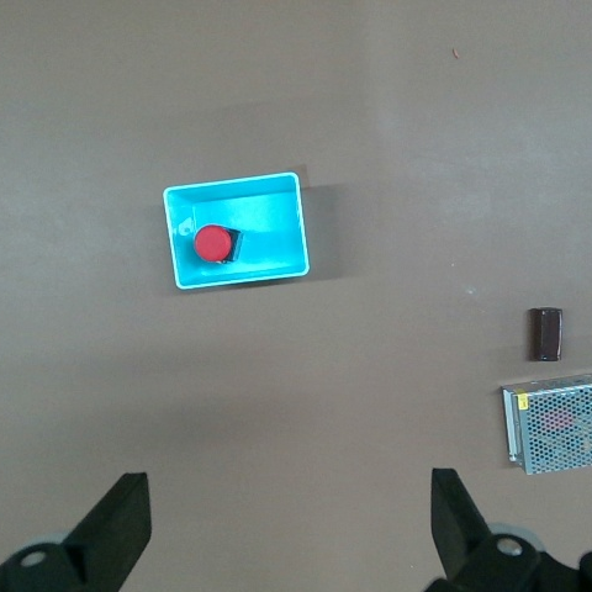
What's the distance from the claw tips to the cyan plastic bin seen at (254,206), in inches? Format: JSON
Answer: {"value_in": 17.5}
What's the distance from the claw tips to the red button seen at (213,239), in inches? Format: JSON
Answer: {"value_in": 14.3}
